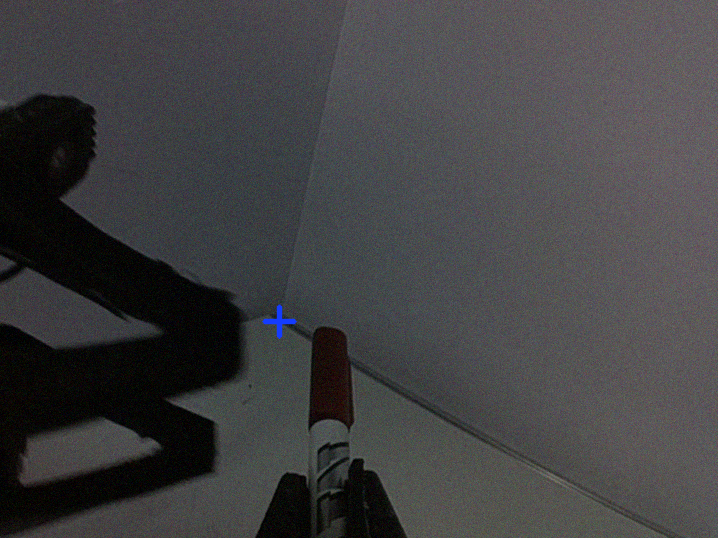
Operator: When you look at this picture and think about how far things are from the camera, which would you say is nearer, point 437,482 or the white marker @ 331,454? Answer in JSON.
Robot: {"result": "white marker @ 331,454"}
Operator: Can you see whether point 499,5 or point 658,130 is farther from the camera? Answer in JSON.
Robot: {"result": "point 499,5"}
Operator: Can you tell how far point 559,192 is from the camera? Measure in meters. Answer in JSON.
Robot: {"result_m": 0.526}
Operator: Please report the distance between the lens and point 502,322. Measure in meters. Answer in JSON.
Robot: {"result_m": 0.597}
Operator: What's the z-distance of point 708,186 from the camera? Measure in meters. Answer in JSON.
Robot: {"result_m": 0.415}
